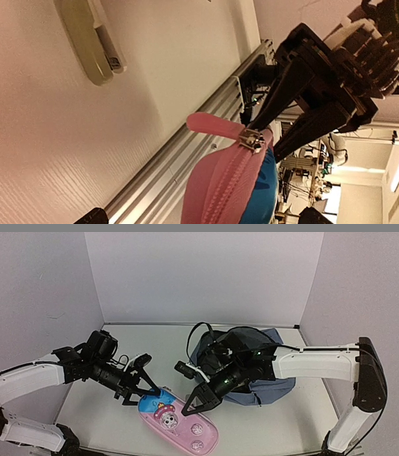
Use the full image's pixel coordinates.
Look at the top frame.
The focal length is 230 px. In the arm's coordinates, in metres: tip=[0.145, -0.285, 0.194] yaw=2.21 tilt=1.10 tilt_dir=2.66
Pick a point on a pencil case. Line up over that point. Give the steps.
Pencil case: pixel (221, 207)
Spot straight below the gripper: (45, 154)
Gap right in the picture ≈ 0.016 m
Gap up in the picture ≈ 0.000 m
Picture right, in the arm's axes = (cos(yaw), sin(yaw)) = (cos(2.21), sin(2.21)) = (-0.597, 0.803)
Picture up, in the arm's axes = (-sin(yaw), cos(yaw)) = (-0.803, -0.597)
Move = gap right · picture right + gap up · picture up = 0.016 · (-0.597, 0.803) + 0.000 · (-0.803, -0.597) = (-0.010, 0.013) m
Goal = tip + move = (0.145, -0.285) + (-0.010, 0.013) = (0.135, -0.272) m
Length of the move = √((-0.010)² + 0.013²) = 0.016 m
Already lined up (within 0.02 m)? 0.016 < 0.02, so yes
